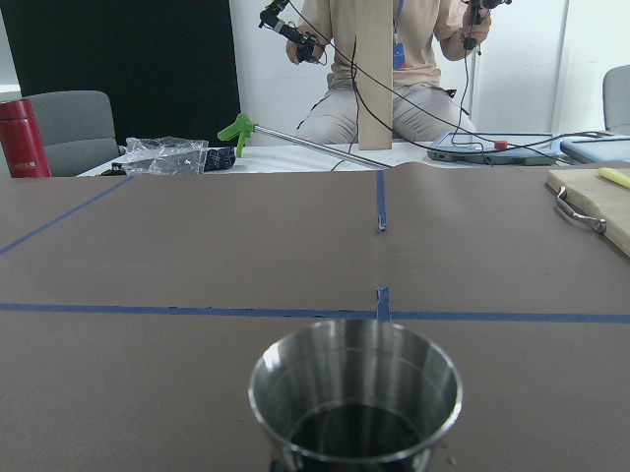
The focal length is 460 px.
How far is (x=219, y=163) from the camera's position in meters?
1.158

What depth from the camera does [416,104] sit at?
153.3 centimetres

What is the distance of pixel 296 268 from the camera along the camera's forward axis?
41.3 centimetres

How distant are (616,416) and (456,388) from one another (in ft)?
0.629

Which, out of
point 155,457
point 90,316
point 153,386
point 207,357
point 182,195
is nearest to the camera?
point 155,457

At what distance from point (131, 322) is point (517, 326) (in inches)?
10.99

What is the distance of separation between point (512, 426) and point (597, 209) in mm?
318

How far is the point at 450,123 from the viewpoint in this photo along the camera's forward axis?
1.434 metres

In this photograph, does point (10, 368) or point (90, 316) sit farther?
point (90, 316)

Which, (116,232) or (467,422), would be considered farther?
(116,232)

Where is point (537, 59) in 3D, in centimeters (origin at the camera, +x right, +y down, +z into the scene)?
(114.1, -92.1, 234.4)

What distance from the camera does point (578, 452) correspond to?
0.711 ft

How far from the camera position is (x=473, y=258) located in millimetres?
411

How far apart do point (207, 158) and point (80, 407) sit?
0.938 meters

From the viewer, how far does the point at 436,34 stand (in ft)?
5.338

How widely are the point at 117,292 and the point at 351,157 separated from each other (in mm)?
720

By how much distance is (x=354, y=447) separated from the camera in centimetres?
12.8

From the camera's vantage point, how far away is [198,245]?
1.563 ft

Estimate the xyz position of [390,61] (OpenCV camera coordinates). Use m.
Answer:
(0.196, -0.465, 1.200)

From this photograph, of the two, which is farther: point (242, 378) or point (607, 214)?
point (607, 214)

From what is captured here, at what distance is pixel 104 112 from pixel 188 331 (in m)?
2.423

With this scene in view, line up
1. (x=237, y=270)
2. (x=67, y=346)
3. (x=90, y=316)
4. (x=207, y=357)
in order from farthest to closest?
(x=237, y=270), (x=90, y=316), (x=67, y=346), (x=207, y=357)

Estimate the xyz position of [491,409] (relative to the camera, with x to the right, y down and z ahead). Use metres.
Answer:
(0.095, 0.092, 0.246)
